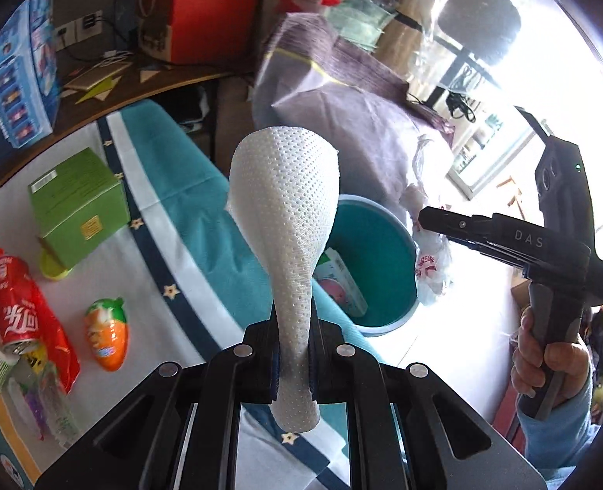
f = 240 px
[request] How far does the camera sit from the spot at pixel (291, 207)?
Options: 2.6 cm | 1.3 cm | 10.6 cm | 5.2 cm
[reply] 10.6 cm
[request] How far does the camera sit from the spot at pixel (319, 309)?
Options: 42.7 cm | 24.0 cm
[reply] 24.0 cm
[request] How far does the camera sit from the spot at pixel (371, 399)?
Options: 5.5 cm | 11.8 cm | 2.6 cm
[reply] 5.5 cm
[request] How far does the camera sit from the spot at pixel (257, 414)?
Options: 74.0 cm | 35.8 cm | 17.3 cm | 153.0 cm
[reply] 17.3 cm
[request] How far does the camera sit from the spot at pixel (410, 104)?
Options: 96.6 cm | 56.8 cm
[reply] 56.8 cm
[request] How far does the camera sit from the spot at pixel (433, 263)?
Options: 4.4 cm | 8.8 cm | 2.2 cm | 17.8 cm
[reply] 17.8 cm
